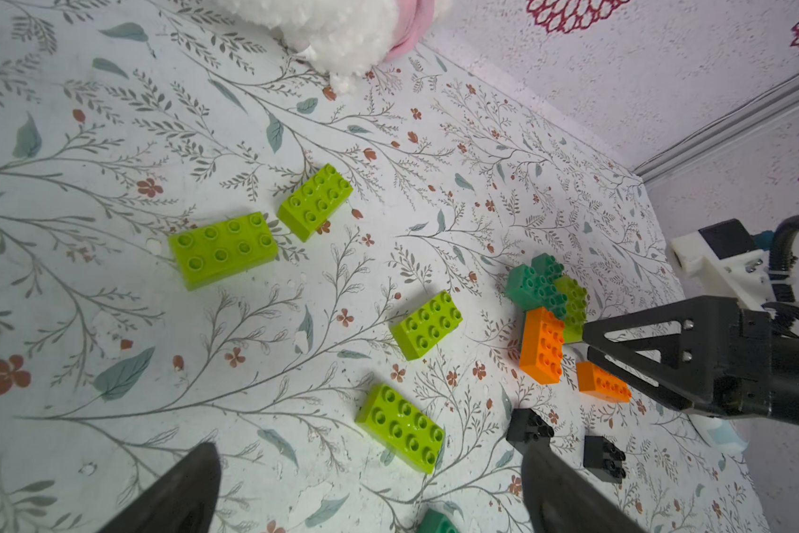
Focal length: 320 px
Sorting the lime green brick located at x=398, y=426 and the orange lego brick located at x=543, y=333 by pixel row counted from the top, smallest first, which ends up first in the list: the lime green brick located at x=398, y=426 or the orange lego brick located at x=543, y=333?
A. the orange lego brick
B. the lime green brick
A
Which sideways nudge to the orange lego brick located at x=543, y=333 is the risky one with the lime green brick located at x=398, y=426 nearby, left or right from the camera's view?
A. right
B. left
B
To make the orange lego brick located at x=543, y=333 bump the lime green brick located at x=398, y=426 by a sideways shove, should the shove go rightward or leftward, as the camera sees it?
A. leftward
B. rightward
A
